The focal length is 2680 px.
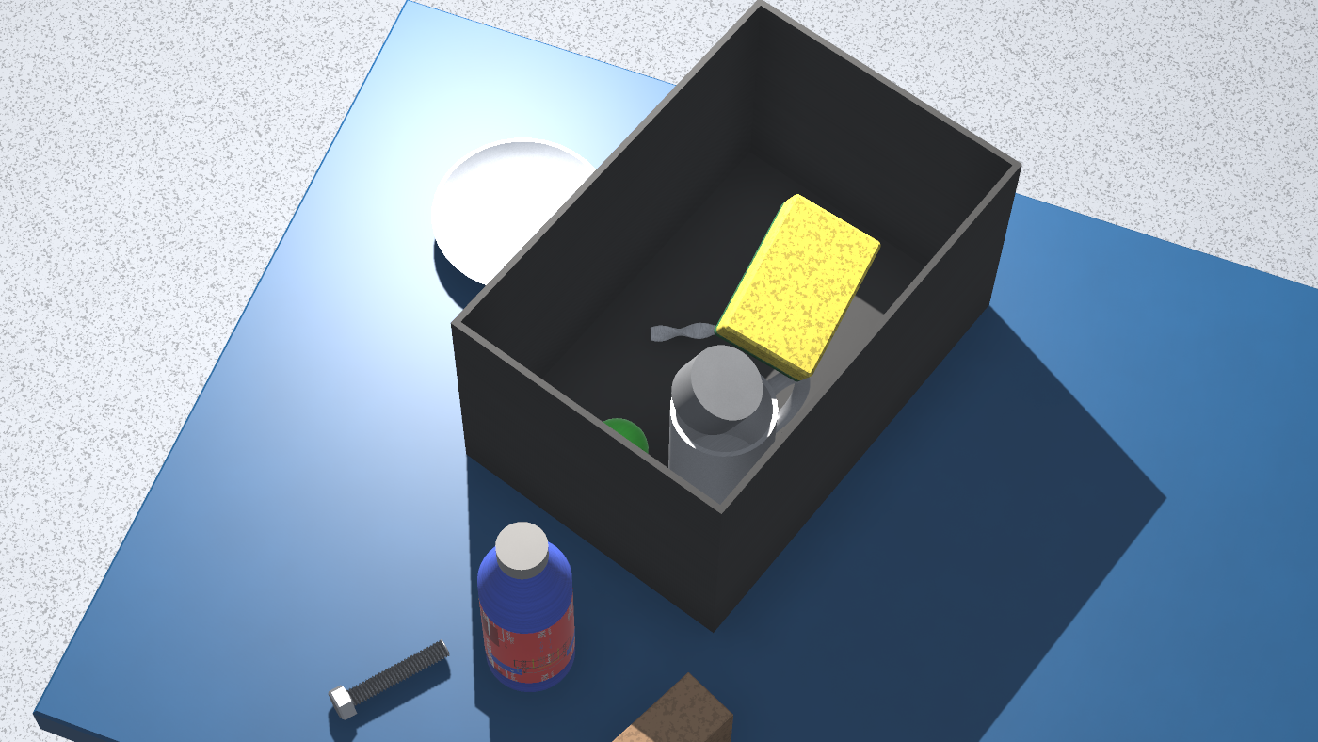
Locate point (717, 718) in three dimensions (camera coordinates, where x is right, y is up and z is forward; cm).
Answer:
(3.5, -20.6, 158.5)

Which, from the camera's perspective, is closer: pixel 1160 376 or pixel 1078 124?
pixel 1160 376

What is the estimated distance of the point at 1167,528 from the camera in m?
1.70

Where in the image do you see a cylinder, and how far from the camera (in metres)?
(716, 390), 1.602 metres

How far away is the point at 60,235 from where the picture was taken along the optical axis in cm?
279.0

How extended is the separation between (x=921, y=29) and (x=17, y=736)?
3.973ft

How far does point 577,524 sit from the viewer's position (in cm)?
167.9

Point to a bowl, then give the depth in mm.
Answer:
(502, 201), 1808 mm

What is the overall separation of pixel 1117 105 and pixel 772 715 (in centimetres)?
140.4

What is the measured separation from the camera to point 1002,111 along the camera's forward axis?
113.22 inches

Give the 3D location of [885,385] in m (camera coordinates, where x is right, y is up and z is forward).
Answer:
(0.140, -0.009, 1.664)

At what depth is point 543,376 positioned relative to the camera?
1.74 meters

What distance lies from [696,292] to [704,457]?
7.49 inches

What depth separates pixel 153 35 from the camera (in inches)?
114.69

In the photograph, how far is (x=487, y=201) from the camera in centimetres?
180.7

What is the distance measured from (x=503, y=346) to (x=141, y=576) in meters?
0.27

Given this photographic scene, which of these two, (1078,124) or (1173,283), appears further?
(1078,124)

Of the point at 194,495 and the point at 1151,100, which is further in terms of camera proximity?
the point at 1151,100

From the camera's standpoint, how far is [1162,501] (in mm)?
1709
